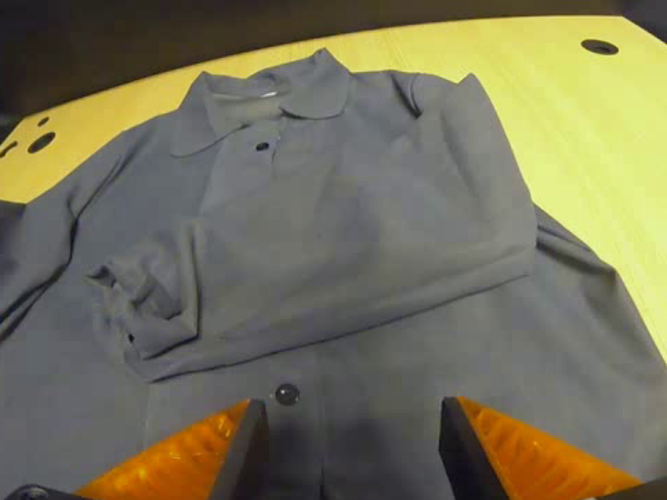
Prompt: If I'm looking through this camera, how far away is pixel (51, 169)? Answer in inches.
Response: Estimated at 20.5 inches.

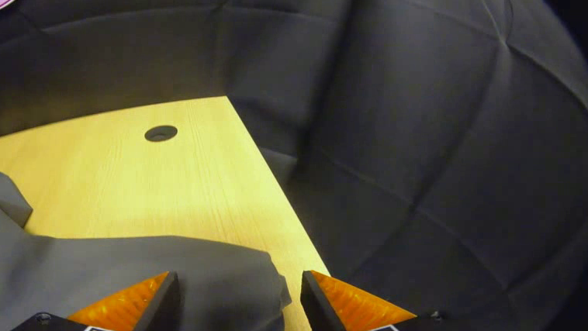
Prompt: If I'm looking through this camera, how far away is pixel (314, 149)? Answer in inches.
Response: Estimated at 20.6 inches.

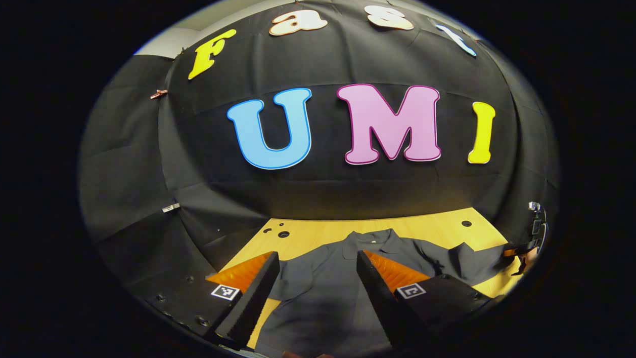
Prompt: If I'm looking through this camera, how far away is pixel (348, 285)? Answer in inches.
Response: Estimated at 13.0 inches.

